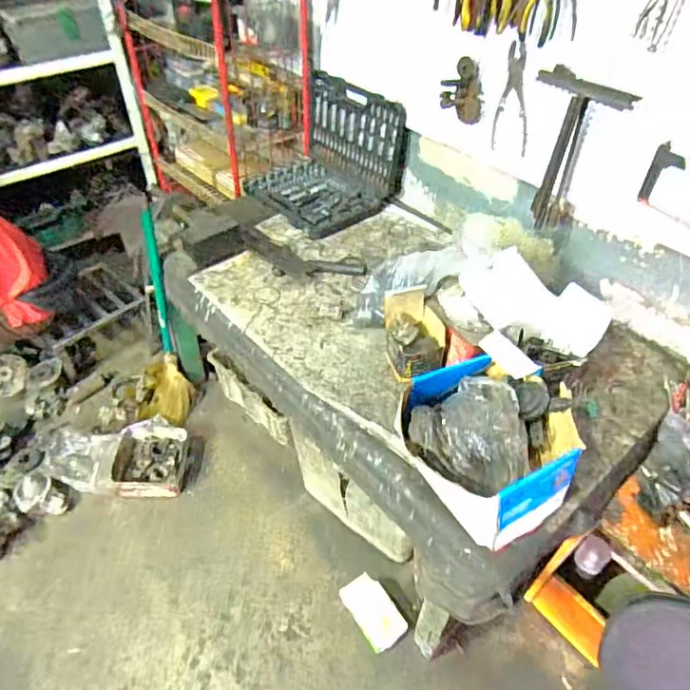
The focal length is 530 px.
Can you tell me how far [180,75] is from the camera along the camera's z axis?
1933 millimetres

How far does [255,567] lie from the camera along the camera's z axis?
1423mm

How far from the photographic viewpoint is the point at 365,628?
130.2cm

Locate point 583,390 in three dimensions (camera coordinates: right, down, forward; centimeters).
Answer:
(51.8, 9.8, 115.3)

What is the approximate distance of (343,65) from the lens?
1.56m

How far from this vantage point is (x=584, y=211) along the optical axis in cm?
125.5

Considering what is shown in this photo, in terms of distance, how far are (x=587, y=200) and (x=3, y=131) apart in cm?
204.1

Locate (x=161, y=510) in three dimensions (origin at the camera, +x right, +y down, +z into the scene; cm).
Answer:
(-52.3, 47.2, 150.6)

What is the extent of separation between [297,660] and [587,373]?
37.58 inches

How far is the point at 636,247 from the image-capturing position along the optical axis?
3.986ft

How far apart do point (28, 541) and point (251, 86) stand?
1.48 m

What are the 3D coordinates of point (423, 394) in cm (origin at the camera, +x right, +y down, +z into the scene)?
(14.6, 9.3, 98.8)

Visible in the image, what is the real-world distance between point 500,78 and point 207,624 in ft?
4.85

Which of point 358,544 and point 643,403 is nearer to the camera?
point 643,403

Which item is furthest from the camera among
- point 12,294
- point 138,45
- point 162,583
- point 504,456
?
point 138,45

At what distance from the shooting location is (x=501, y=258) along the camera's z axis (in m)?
1.09

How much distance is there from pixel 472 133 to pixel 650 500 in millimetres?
926

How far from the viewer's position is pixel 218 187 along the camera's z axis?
2.05 m

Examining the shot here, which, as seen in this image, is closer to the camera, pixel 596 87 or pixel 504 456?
pixel 504 456

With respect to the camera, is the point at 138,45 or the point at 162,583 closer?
the point at 162,583

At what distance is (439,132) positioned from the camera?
140.4 cm

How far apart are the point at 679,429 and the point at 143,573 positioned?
132.8cm

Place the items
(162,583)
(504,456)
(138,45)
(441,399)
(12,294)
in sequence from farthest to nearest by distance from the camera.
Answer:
1. (138,45)
2. (12,294)
3. (162,583)
4. (441,399)
5. (504,456)
